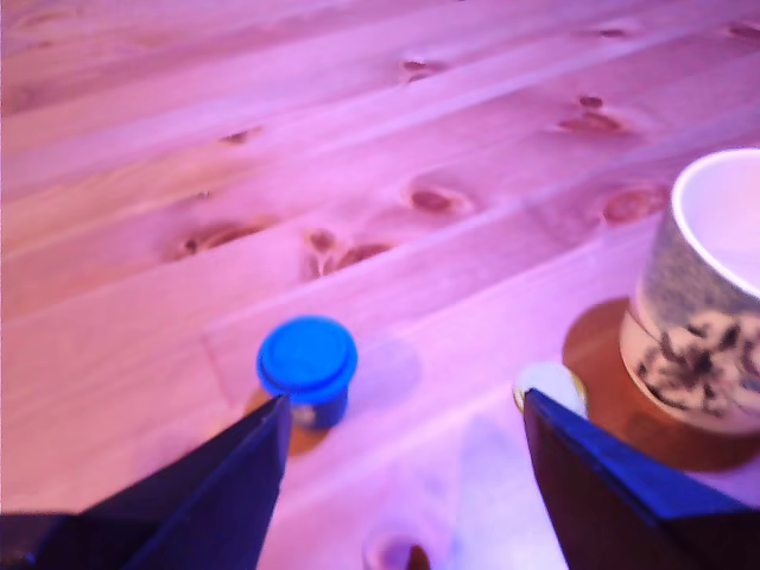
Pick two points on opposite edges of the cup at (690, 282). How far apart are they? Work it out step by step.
Physical size ≈ 10.1 cm
Edge pixels: (690, 165), (690, 423)
Size in pixels = 423 − 165 = 258 px
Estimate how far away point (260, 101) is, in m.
0.38
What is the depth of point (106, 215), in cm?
30.5
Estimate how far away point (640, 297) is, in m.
0.21
